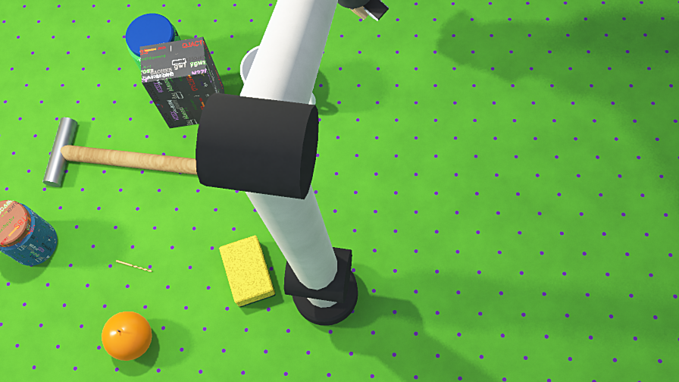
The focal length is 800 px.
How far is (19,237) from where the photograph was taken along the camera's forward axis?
1134 mm

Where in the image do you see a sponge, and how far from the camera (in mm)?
[247,271], 1168 mm

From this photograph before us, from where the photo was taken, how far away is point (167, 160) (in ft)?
4.10

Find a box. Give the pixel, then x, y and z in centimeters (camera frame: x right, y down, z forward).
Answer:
[179,79], at (-23.0, -16.1, 115.8)

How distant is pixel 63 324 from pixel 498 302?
64.3 centimetres

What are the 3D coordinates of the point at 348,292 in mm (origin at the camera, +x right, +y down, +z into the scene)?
(12, 146, 1148)

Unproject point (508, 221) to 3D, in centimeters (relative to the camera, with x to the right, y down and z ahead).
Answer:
(25.3, 4.6, 120.7)

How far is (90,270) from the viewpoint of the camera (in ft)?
4.00

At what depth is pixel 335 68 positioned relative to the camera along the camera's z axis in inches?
51.86

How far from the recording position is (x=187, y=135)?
4.236 feet

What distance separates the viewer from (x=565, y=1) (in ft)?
4.38

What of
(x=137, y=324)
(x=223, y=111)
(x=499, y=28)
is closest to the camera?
(x=223, y=111)

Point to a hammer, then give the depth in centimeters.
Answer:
(104, 157), 125.9 centimeters

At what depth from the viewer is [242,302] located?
3.825ft

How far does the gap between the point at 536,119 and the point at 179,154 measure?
1.862 ft

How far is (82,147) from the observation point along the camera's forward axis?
4.166ft

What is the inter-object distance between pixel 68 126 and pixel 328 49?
0.44 m

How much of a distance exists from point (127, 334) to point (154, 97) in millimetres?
349

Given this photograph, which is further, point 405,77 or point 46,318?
point 405,77

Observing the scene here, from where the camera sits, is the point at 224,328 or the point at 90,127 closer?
the point at 224,328

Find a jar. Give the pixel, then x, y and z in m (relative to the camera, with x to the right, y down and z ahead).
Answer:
[25,234], at (-0.447, 0.062, 1.142)
